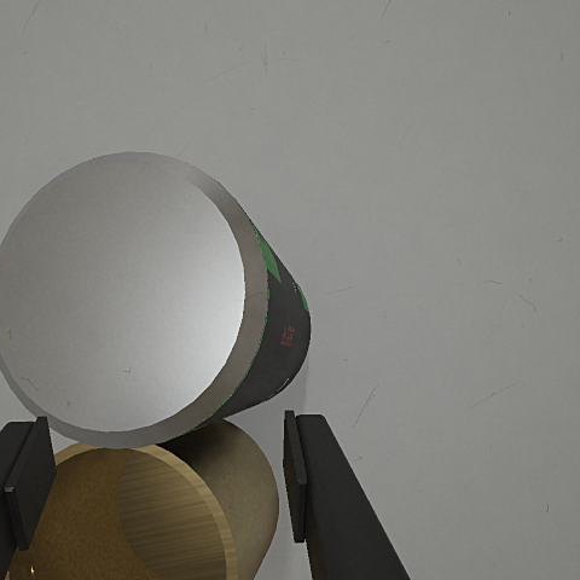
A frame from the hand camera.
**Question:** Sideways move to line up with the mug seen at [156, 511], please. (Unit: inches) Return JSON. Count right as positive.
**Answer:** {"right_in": -0.7}

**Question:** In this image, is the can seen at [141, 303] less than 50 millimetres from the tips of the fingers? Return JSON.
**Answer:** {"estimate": true}

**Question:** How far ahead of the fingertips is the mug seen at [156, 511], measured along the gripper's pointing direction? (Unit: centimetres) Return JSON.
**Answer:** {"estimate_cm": 9.7}

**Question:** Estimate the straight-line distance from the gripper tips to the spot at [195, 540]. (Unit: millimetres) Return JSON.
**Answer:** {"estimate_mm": 150}

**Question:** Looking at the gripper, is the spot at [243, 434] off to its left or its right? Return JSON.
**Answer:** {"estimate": "right"}

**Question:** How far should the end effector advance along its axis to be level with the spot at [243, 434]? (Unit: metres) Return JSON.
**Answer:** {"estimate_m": 0.105}

